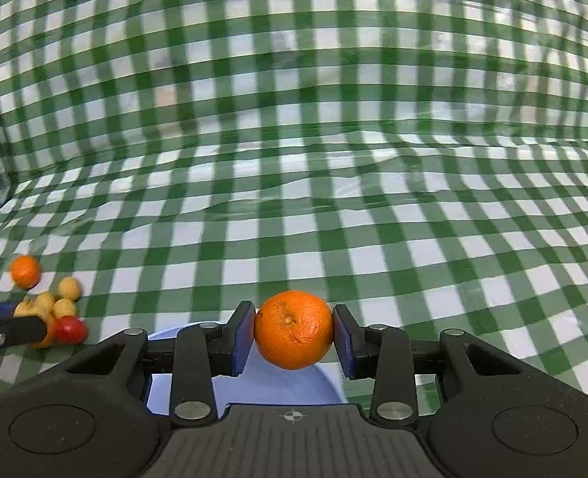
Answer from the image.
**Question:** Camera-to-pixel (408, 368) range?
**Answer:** 7.4cm.

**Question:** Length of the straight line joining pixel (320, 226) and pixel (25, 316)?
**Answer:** 29.1cm.

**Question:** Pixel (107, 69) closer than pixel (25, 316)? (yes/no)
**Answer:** No.

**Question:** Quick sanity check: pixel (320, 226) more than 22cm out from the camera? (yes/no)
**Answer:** Yes.

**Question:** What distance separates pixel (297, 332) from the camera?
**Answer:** 12.5cm.

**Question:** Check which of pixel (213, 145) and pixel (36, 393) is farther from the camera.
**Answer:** Pixel (213, 145).

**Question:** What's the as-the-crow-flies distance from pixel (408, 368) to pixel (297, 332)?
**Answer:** 5.8cm.

